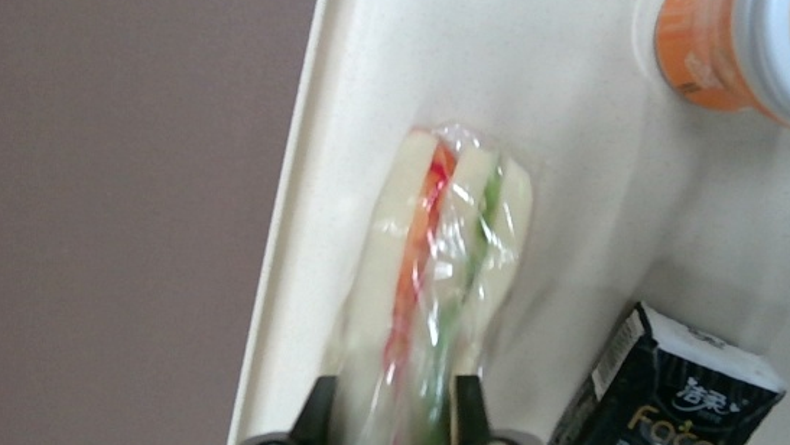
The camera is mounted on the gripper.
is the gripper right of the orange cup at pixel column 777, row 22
no
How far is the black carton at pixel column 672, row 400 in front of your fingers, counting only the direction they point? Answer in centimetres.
That'd be 3.2 cm.
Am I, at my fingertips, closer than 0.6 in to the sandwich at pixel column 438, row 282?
no
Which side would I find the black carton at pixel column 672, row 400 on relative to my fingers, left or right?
Right, no doubt.
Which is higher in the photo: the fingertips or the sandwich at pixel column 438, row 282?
The sandwich at pixel column 438, row 282 is higher in the photo.
